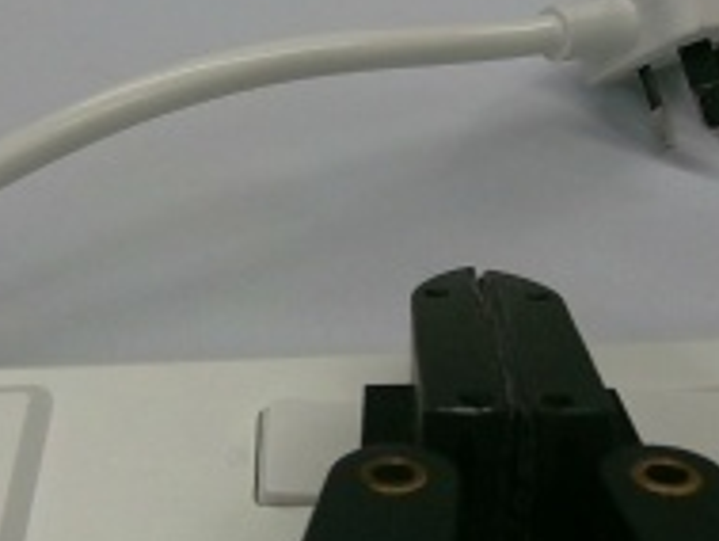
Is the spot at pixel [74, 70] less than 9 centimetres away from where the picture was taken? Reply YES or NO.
NO

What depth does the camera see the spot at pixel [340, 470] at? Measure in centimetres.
7.0

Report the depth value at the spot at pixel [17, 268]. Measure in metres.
0.161

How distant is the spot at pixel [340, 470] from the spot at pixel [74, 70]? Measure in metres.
0.156

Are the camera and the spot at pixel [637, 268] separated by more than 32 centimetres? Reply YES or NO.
NO

